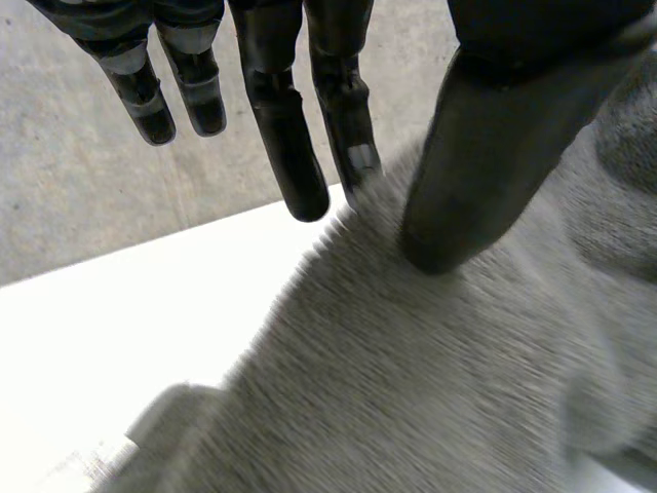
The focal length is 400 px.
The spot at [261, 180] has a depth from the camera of 735 millimeters.
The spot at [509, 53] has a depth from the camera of 60 millimeters.
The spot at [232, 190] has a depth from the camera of 710 millimeters.
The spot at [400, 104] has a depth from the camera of 873 millimeters.
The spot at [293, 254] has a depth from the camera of 509 millimeters.
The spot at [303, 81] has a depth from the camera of 732 millimeters.
